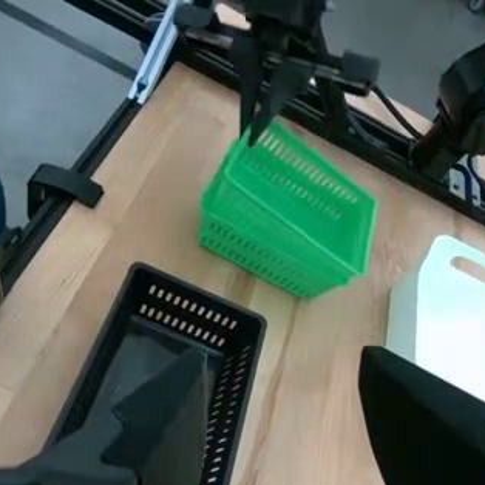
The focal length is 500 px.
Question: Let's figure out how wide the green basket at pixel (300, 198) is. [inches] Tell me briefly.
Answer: The green basket at pixel (300, 198): about 6.2 inches.

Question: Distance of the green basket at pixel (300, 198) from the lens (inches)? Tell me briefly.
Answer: Depth: 20.4 inches.

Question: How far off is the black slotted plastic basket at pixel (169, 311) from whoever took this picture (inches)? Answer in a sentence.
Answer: I'd estimate 15.6 inches.

